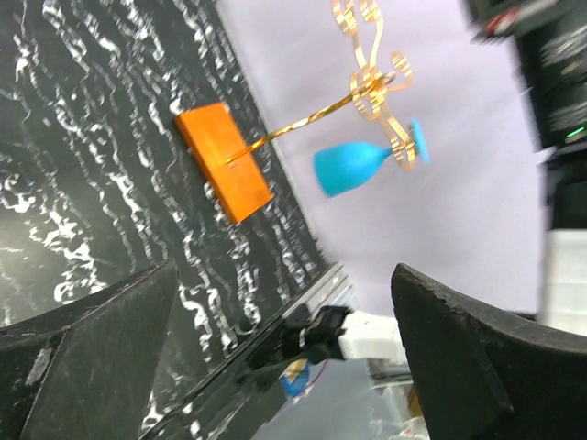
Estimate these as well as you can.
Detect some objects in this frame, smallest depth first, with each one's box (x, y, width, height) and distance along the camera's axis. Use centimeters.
blue wine glass: [314, 119, 115, 78]; 57.3 cm
orange block: [174, 103, 98, 120]; 64.6 cm

